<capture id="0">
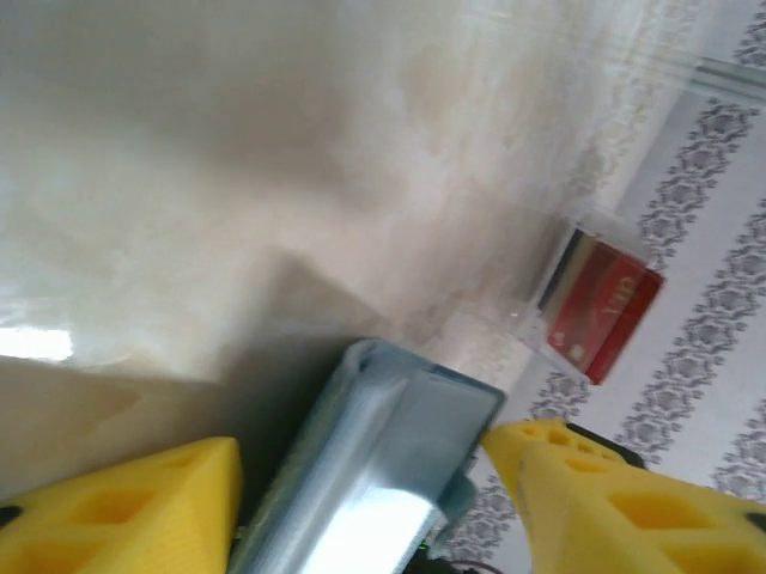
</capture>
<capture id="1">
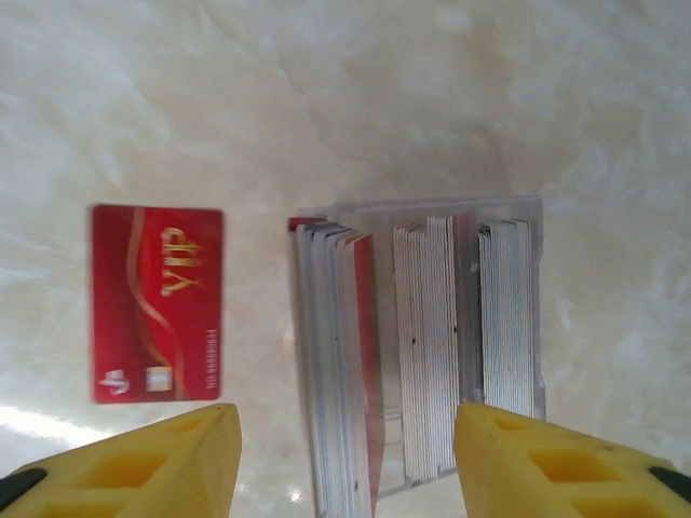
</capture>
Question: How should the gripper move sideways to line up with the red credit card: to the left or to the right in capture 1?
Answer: left

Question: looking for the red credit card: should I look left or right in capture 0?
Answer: right

